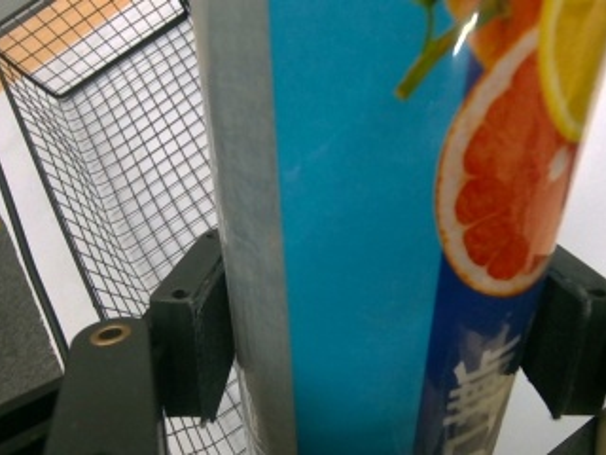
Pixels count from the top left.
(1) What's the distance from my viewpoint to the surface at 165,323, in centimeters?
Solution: Roughly 6.9cm.
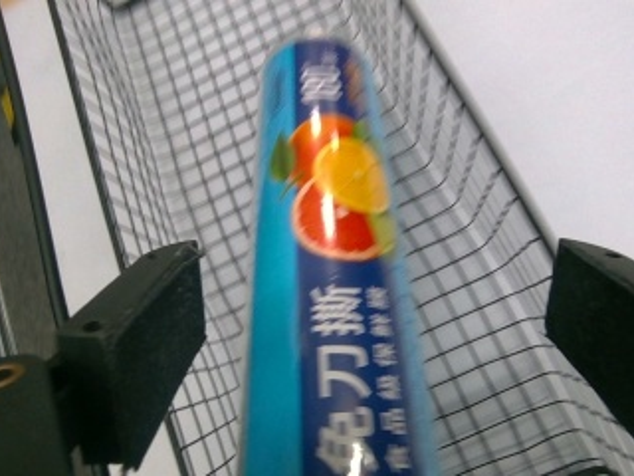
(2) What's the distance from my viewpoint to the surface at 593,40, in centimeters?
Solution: Roughly 22.4cm.
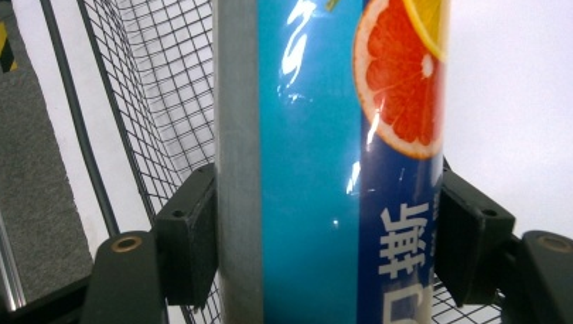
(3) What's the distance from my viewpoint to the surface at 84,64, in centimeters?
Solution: Roughly 25.7cm.
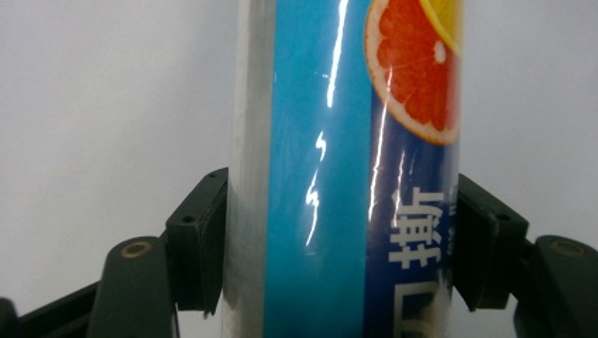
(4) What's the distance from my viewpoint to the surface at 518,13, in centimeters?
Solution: Roughly 13.1cm.
